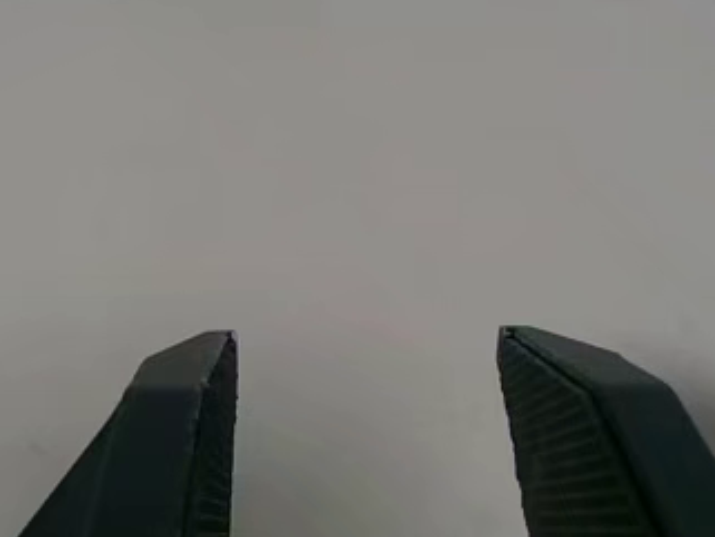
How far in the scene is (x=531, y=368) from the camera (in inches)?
3.60

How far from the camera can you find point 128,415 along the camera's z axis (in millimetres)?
74

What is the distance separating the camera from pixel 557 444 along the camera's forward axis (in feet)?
0.278

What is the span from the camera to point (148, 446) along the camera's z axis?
2.79 inches

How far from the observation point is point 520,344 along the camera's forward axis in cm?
9.8

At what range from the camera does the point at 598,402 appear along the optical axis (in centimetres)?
7.7

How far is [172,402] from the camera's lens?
75mm

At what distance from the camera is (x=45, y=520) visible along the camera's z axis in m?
0.067
